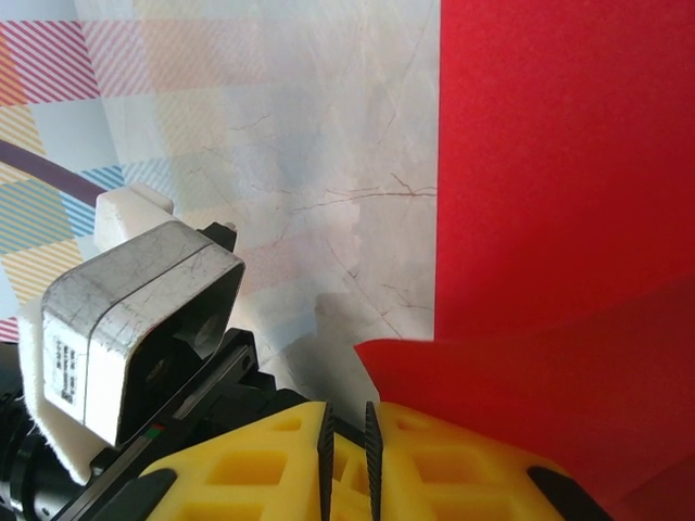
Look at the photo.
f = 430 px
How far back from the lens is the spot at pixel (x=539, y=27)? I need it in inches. 2.4
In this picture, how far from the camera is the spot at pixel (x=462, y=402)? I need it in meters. 0.096
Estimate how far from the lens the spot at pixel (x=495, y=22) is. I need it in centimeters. 6.7
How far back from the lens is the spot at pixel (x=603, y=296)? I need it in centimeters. 6.5
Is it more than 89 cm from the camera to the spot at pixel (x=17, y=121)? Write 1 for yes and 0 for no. 0
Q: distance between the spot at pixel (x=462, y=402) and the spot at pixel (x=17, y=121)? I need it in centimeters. 61.6
